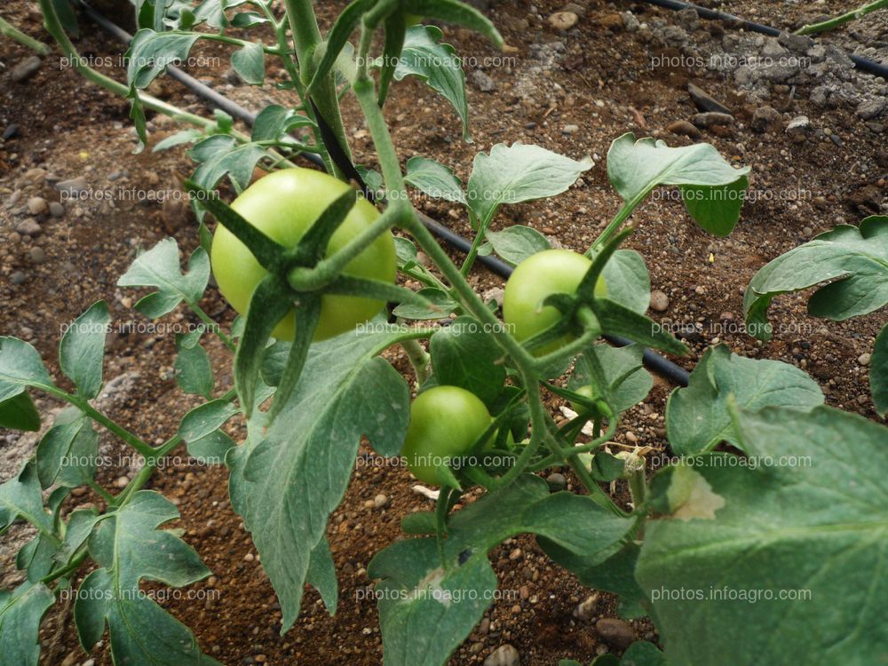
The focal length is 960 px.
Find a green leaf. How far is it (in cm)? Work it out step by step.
Position in the image: (316, 453)
Endpoints: (284, 629), (383, 325)
Apparent size = √((383 − 284)² + (629 − 325)²) = 320 px
Actual size ≈ 12.8 cm
Distance = focal length × actual size ÷ apparent size = 960 × 12.8 ÷ 320 = 38.4 cm
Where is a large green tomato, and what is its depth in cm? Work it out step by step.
Position in the image: (287, 226)
Endpoints: (232, 207), (393, 281)
Apparent size = √((393 − 232)² + (281 − 207)²) = 177 px
Actual size ≈ 5.8 cm
Distance = focal length × actual size ÷ apparent size = 960 × 5.8 ÷ 177 = 31.5 cm
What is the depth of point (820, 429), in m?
0.310
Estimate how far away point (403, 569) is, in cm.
41.7
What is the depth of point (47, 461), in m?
0.450
